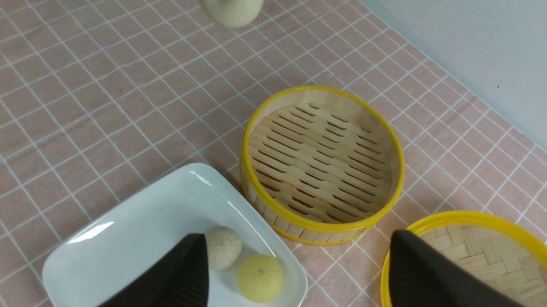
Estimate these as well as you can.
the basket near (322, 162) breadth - 8.8 inches.
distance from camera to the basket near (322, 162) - 22.0 inches.
